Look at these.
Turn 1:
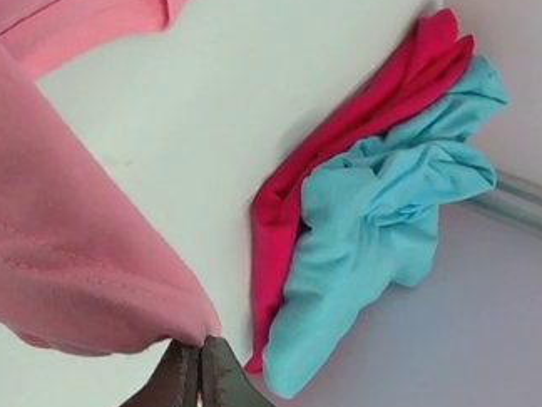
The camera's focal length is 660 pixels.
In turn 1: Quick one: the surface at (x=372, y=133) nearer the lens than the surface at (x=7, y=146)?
no
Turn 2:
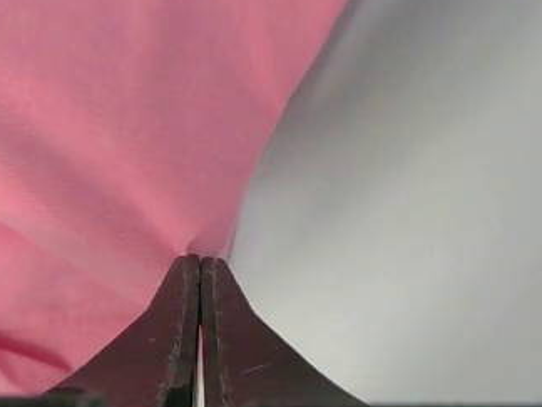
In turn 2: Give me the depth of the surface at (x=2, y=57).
Roughly 213 mm.
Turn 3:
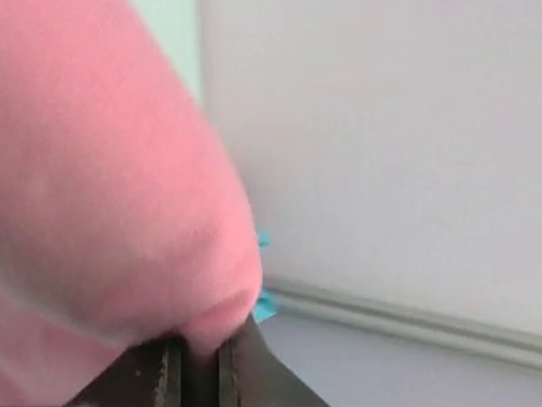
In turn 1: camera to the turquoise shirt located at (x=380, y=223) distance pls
Somewhere near 462 mm.
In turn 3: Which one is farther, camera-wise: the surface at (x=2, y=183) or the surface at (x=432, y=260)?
That's the surface at (x=432, y=260).
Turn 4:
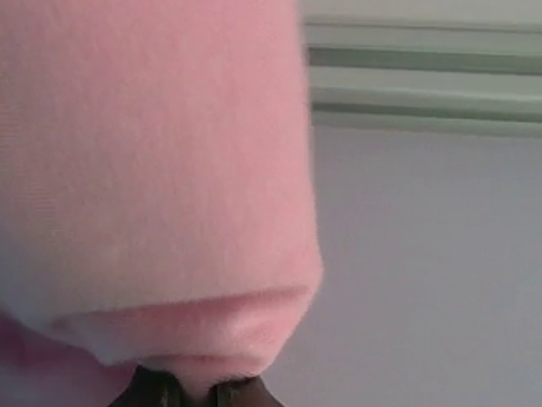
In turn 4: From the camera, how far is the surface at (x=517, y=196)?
305 mm.
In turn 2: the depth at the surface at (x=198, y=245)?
About 229 mm from the camera.
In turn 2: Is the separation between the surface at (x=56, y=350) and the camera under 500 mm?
yes
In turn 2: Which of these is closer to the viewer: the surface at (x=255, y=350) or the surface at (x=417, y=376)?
That's the surface at (x=255, y=350).
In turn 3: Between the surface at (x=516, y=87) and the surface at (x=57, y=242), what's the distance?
That's roughly 426 mm.
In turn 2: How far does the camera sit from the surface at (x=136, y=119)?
217 mm.
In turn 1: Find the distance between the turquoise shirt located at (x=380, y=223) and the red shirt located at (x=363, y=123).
Roughly 73 mm.
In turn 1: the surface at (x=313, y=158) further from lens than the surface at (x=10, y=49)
yes
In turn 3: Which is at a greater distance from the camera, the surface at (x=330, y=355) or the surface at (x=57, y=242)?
the surface at (x=330, y=355)
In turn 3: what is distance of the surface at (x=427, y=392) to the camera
It's roughly 682 mm from the lens.
